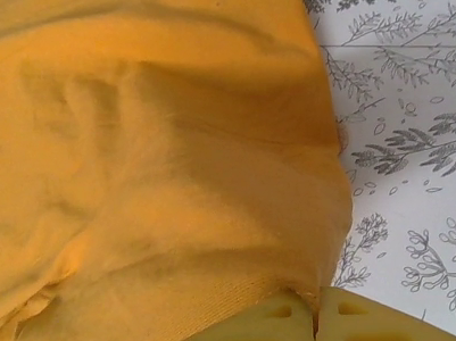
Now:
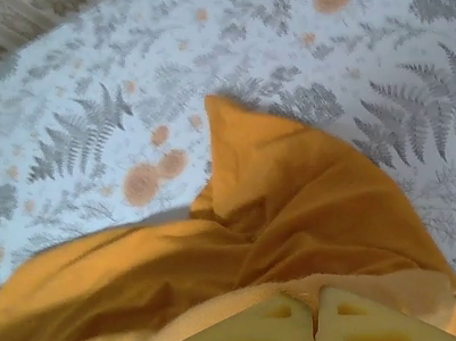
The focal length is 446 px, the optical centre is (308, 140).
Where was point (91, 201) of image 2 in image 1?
hidden
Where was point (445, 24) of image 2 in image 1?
out of view
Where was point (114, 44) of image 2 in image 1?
out of view
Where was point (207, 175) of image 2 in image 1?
hidden
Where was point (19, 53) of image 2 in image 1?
out of view
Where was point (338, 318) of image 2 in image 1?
on the gripper
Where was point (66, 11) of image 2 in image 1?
out of view
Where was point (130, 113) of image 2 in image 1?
out of view
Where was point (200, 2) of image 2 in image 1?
out of view
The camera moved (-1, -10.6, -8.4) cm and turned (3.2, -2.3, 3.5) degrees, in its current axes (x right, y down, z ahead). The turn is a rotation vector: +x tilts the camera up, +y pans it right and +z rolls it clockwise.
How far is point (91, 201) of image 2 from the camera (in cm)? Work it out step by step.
In image 1: hidden, so can't triangulate
Depth by eye ≈ 48.4 cm
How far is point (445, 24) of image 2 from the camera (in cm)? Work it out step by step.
In image 1: out of view, so can't triangulate
Depth by eye ≈ 41.4 cm
